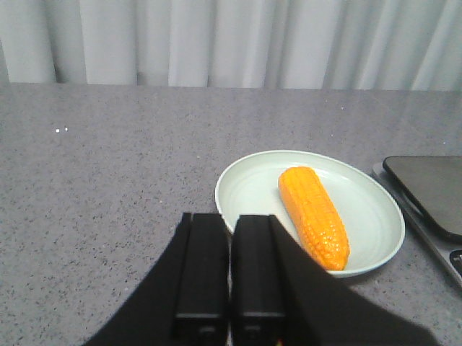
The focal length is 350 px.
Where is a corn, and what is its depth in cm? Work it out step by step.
Pixel: (313, 214)
Opposite edges: (296, 227), (336, 209)
Size in pixels = sqrt((336 - 296)^2 + (227 - 209)^2) = 44 px
Physical size ≈ 4.3 cm
Distance from the camera = focal length * physical size / size in pixels = 350 * 4.3 / 44 = 34.2 cm
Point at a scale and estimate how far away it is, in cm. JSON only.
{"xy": [424, 184], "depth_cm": 40.8}
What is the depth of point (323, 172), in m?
0.447
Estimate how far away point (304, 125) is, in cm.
59.1
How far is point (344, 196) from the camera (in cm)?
41.5
